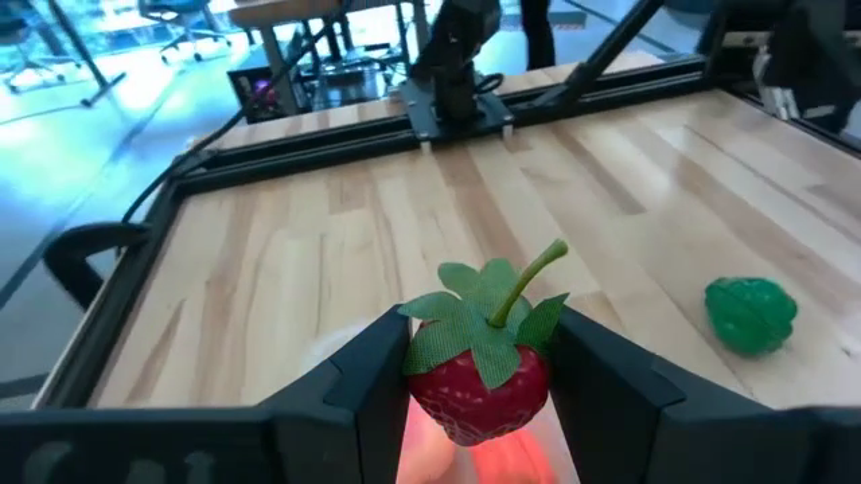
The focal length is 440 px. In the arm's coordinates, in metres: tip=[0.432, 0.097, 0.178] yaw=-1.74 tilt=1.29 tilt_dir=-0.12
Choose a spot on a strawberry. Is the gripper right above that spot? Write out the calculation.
Strawberry: at (482, 366)
Where the gripper would land: (475, 322)
Error right in the picture ≈ 0.002 m
Error up in the picture ≈ -0.021 m
Picture right, in the arm's axes = (cos(yaw), sin(yaw)) = (cos(-1.74), sin(-1.74)) = (-0.168, -0.986)
Picture up, in the arm's axes = (-sin(yaw), cos(yaw)) = (0.986, -0.168)
Move = error right * picture right + error up * picture up = 0.002 * (-0.168, -0.986) + (-0.021) * (0.986, -0.168) = (-0.021, 0.002) m
Target = tip + move = (0.432, 0.097) + (-0.021, 0.002) = (0.411, 0.099) m
Distance to move = sqrt((-0.021)^2 + 0.002^2) = 0.021 m
Lined up (within 0.02 m)? 0.021 >= 0.02, so no
